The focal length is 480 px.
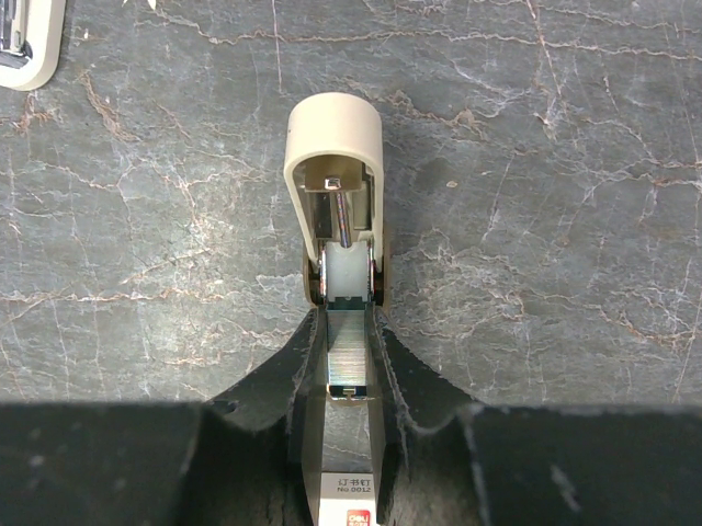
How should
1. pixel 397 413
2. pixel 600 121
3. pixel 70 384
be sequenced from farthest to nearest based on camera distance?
1. pixel 70 384
2. pixel 600 121
3. pixel 397 413

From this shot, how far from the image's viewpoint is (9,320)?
7.07 inches

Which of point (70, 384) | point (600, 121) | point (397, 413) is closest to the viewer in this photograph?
point (397, 413)

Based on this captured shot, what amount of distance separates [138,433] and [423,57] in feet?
0.513

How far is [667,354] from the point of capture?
17.1cm

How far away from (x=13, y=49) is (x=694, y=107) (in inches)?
8.95

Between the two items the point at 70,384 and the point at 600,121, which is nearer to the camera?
the point at 600,121

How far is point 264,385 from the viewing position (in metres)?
0.086

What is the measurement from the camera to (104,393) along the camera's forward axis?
18.2 cm

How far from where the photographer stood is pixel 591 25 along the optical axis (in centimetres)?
15.6

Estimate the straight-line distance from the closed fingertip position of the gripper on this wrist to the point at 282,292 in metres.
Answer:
0.034

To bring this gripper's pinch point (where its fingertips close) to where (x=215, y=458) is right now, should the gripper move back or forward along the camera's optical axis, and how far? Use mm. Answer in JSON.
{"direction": "back", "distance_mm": 112}

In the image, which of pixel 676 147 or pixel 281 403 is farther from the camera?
pixel 676 147

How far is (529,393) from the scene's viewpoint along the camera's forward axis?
17.5cm

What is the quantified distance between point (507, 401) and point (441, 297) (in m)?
0.047

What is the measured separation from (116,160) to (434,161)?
0.371 feet

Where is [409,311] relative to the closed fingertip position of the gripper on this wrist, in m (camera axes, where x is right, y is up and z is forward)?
(0.023, 0.000, 0.023)

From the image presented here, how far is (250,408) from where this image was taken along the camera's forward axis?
0.074 metres

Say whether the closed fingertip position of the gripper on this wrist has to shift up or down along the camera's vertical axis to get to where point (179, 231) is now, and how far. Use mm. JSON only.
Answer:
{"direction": "up", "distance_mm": 29}

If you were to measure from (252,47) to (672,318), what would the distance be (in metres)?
0.176

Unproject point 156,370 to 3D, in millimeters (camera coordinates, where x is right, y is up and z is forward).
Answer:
(-74, -41, 180)

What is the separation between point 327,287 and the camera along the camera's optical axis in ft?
0.498

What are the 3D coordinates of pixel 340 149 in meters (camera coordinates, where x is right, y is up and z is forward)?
(-0.002, 0.024, 0.099)

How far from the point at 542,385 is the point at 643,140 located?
0.093 m

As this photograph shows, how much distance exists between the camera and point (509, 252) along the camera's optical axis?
0.551ft

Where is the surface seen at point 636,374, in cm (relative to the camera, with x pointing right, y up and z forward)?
(10.5, -4.1, 17.2)

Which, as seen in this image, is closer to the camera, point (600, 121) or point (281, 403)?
point (281, 403)
